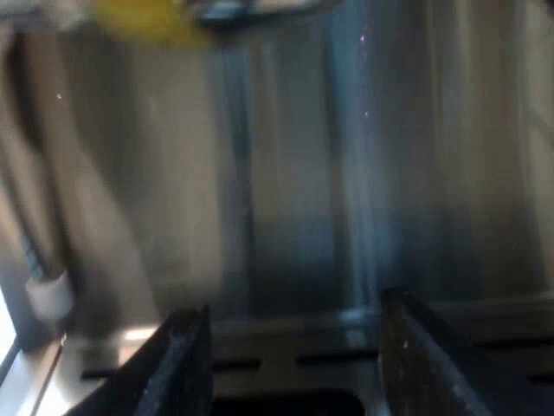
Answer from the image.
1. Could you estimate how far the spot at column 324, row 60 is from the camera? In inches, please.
8.7 inches
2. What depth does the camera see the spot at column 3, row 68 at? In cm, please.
22.6 centimetres
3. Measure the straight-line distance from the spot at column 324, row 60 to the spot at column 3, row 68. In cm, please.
13.6 centimetres
